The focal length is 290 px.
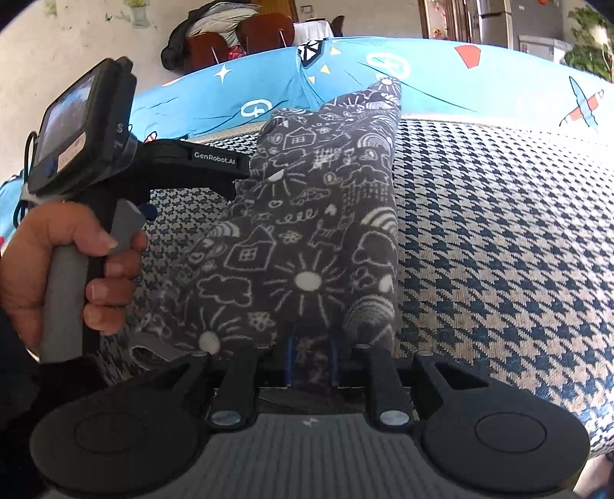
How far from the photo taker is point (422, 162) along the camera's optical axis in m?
0.334

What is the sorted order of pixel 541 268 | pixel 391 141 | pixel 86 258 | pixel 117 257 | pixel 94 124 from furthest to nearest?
pixel 391 141, pixel 541 268, pixel 117 257, pixel 86 258, pixel 94 124

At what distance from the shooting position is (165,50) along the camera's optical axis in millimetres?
1237

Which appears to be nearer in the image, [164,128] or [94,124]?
[94,124]

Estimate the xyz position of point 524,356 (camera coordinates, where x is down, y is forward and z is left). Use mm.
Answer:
(58, 141, -139)

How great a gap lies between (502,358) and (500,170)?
27.4 centimetres

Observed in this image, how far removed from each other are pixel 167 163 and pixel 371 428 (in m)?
0.175

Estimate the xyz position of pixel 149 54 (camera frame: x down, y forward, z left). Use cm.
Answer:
(-131.6, 119.6, 98.7)

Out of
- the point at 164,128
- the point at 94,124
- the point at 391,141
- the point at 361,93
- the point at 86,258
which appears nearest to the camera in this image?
the point at 94,124

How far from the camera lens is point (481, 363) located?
0.482ft

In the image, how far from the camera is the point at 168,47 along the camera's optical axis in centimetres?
122.3

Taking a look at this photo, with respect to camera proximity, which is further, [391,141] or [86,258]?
[391,141]

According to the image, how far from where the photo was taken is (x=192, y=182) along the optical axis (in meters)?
0.188

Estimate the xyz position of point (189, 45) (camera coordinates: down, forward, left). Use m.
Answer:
(-1.343, 1.233, 0.724)

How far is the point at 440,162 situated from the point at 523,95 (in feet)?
1.115

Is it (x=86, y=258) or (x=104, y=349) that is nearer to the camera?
(x=86, y=258)

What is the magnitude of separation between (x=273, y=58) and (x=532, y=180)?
0.529 m

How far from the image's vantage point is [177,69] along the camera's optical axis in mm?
1403

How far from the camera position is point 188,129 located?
592 mm

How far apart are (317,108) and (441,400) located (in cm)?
56.6

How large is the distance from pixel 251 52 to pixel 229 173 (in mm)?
1728

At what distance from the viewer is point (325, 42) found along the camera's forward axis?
0.451 metres

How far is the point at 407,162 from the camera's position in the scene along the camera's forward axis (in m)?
0.337
